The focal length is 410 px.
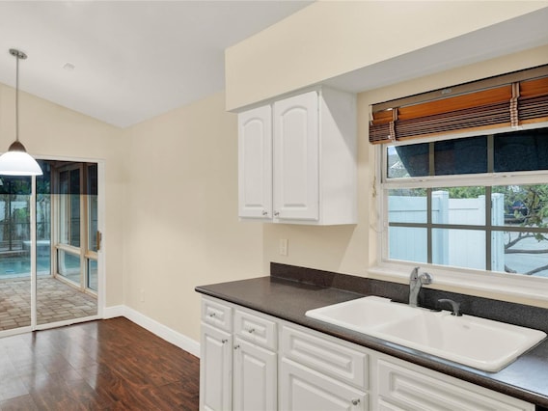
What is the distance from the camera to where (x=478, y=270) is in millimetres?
2131

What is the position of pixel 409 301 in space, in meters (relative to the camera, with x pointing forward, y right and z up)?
(2.20, 0.72, -0.51)

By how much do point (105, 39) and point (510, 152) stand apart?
280 cm

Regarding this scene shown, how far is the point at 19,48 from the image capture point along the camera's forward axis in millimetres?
3472

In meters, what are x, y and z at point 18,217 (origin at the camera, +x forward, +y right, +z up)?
(4.65, -2.94, -0.14)

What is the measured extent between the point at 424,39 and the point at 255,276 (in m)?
2.12

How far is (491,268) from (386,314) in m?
0.57

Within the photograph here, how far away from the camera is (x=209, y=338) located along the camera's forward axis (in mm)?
2584

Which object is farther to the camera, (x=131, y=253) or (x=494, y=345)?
(x=131, y=253)

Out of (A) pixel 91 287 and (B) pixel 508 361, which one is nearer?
(B) pixel 508 361

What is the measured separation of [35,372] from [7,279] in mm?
1594

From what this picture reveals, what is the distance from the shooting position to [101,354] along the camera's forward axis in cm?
396

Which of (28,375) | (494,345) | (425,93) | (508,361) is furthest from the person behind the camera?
(28,375)

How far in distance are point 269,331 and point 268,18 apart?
71.9 inches

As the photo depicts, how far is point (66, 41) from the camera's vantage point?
3.21 meters

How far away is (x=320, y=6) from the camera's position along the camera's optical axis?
7.34 ft

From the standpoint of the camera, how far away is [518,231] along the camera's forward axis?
2.03 meters

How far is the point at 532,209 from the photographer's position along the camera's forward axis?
1985mm

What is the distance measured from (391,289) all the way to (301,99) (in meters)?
1.21

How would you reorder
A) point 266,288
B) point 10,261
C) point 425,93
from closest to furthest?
point 425,93, point 266,288, point 10,261

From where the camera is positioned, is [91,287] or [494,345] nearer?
[494,345]

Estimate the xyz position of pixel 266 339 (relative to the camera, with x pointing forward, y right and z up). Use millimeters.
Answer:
(2166, -39, -703)

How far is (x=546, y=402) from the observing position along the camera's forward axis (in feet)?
3.96
